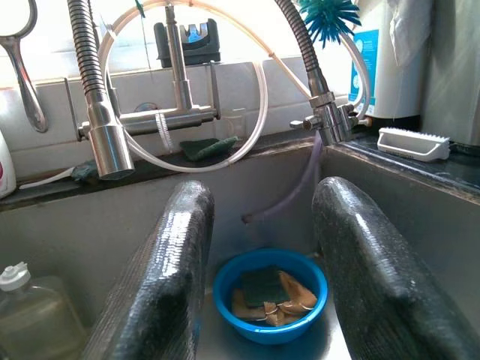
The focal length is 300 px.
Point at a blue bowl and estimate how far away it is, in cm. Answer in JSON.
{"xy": [294, 262], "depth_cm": 46.6}
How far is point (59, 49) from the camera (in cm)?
39.8
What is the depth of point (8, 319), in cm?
32.9
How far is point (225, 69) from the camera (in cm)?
45.1
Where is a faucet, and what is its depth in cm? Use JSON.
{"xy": [107, 125], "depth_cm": 19.6}
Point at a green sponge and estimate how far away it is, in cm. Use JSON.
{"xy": [199, 150], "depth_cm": 43.6}
